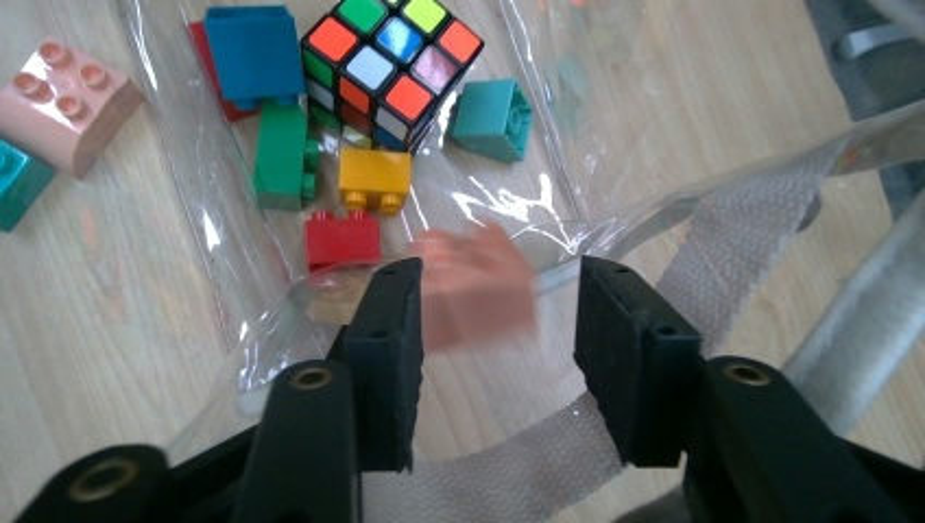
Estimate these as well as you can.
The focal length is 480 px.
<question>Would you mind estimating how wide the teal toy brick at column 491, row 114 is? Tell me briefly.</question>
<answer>1.7 in</answer>
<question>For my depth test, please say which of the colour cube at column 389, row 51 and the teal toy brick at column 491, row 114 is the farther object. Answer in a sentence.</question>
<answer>I think the teal toy brick.</answer>
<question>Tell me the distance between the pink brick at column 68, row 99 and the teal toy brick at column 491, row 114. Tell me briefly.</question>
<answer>Roughly 7.1 in.</answer>
